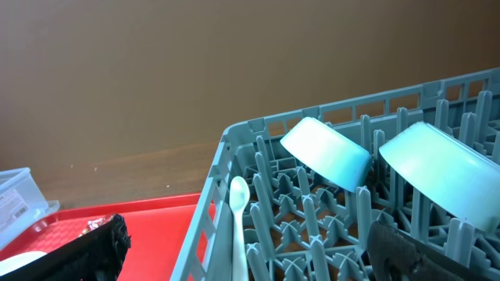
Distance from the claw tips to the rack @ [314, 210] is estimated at 7.2 in.
